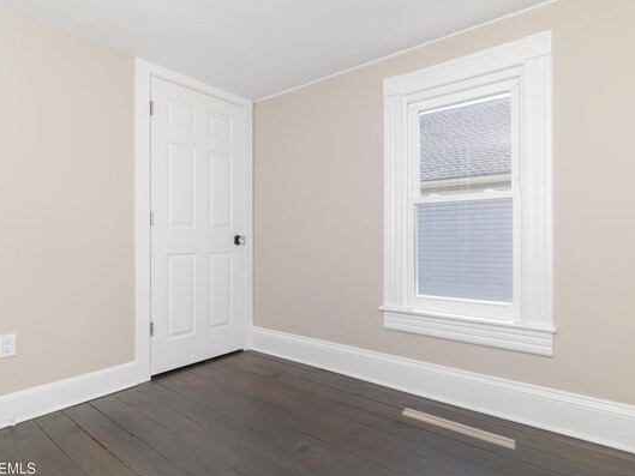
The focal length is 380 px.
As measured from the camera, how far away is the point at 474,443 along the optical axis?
1965 millimetres

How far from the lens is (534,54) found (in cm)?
218

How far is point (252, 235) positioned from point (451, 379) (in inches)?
81.9

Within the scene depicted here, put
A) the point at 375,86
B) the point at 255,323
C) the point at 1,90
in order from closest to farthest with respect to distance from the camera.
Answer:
the point at 1,90 < the point at 375,86 < the point at 255,323

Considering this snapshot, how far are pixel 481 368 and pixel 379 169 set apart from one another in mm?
1481

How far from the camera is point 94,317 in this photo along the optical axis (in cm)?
244

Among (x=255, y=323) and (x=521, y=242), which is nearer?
(x=521, y=242)

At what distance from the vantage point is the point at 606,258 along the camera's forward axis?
201cm

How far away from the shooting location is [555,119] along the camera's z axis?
2136 mm

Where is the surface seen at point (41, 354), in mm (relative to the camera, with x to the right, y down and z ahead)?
(-1660, 699, 2191)

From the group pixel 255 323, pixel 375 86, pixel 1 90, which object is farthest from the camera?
pixel 255 323

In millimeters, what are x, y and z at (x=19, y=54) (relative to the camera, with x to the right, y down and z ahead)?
(-1737, -1072, 2110)

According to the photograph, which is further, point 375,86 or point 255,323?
point 255,323

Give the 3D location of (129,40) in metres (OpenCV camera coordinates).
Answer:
(-1.24, -1.31, 2.42)

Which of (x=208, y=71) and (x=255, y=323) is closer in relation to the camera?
(x=208, y=71)

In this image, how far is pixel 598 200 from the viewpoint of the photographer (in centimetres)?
203

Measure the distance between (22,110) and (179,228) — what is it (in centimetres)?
124

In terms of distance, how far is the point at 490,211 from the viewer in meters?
2.42

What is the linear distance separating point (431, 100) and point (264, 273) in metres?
2.02

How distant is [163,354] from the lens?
2836mm

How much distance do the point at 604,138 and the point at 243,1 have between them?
2.06 meters

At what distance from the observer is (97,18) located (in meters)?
2.17

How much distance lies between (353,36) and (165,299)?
2317 mm
